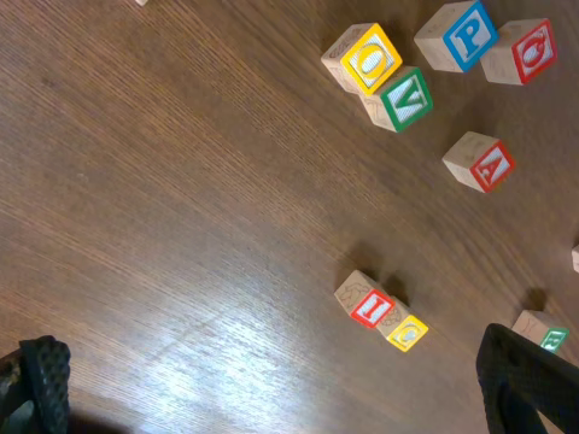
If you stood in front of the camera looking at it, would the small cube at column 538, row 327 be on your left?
Yes
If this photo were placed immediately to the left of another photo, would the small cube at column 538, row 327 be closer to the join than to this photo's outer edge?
Yes
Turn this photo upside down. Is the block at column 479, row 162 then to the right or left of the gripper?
Left
